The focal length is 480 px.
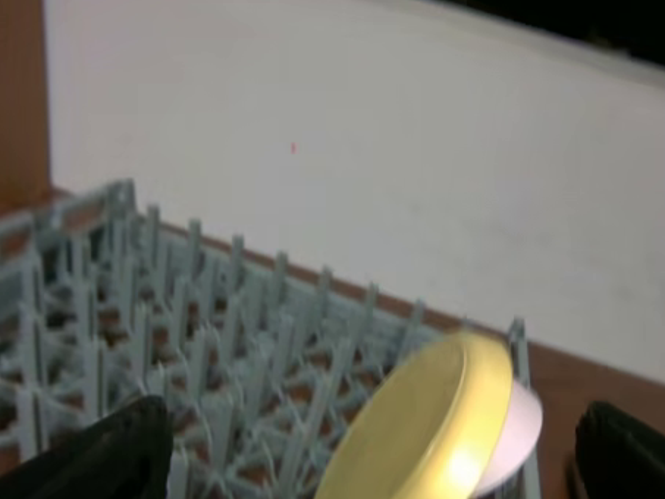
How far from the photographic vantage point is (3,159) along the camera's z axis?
2.152 ft

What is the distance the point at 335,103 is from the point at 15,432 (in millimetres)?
458

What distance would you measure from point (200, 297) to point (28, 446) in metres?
0.22

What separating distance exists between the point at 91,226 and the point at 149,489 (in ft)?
1.71

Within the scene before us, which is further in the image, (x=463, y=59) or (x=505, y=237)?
(x=505, y=237)

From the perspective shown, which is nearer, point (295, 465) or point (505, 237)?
point (295, 465)

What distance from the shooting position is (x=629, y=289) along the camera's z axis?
593 mm

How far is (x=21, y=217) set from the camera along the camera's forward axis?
0.47m

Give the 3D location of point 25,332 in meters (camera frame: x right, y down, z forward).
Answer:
(-0.263, 0.072, 0.433)

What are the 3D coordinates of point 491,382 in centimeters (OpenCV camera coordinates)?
(8.7, 7.3, 25.3)

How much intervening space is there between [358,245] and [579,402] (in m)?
0.34

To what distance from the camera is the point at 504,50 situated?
0.53 meters

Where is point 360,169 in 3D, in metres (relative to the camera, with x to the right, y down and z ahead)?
(0.038, -0.104, 0.624)

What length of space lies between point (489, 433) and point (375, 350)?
31.1cm

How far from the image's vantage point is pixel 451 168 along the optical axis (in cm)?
59.4

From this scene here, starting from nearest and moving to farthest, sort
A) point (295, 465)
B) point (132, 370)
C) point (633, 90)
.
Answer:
point (295, 465), point (132, 370), point (633, 90)

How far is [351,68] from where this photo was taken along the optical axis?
579mm

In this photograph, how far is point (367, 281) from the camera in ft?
2.24

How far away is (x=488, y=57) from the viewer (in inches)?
21.10

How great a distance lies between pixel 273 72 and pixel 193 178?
19.2 centimetres

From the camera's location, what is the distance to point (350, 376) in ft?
1.63

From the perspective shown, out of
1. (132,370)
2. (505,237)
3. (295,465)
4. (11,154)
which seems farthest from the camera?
(11,154)

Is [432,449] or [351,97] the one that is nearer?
[432,449]
